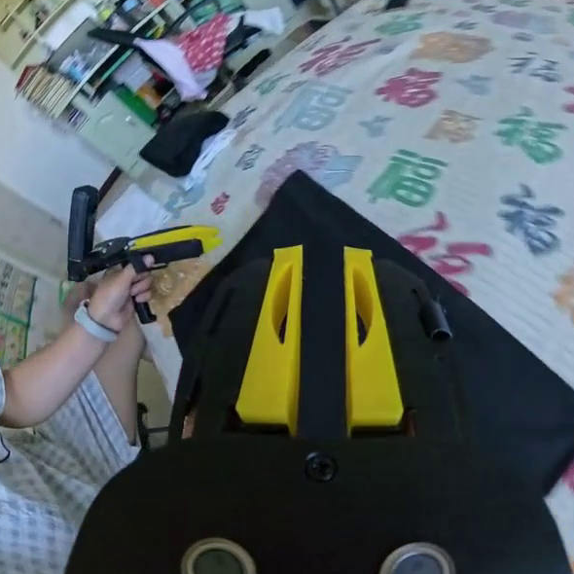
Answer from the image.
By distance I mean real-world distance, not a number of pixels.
### Measure the straight-line distance from the point at <424, 71> to the point at <111, 226>. Write numbers in words.
Nine hundred two millimetres.

### Measure the straight-line distance from the point at <160, 177> to the point at <144, 230>. Write numbers in words.
Two hundred eight millimetres.

### Measure the straight-line distance from the point at <194, 312> to the point at <328, 323>. Write numbers in words.
Two hundred fifty-five millimetres.

### Which is farther out, the point at <194, 312> or the point at <111, 226>?
The point at <111, 226>.

### Of the point at <272, 52> and the point at <328, 323>, is the latter farther from the camera? (Y/N)
N.

### Which of the point at <424, 71> or the point at <144, 230> is the shorter distance from the camera?
The point at <424, 71>.

